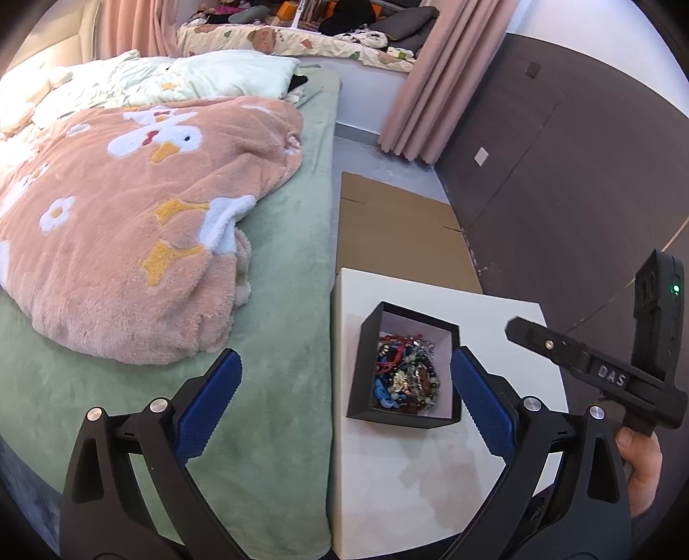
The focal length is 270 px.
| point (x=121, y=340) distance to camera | 17.5 cm. |
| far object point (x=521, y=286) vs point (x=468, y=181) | Point (x=468, y=181). |
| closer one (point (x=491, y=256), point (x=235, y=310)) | Point (x=235, y=310). |
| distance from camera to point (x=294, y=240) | 37.5 cm. |
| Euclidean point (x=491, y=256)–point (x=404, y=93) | 103.6 cm. |
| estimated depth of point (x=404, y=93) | 124.2 cm. |
